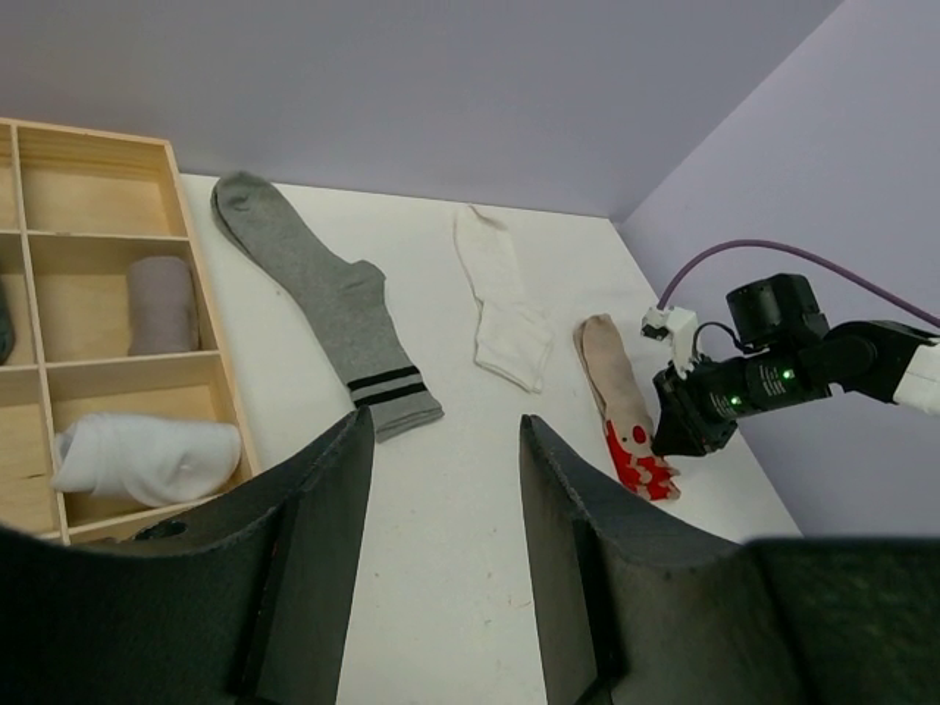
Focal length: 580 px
**Question:** From the camera's view, the space between the greyish roll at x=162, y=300 and the grey sock at x=341, y=294 lies on which side of the greyish roll, right or left?
**Answer:** right

**Question:** Suppose a robot must pull the greyish roll, not push it, so it lines up with the image centre. Which side of the greyish roll should the gripper hold, right or left?
**Answer:** right

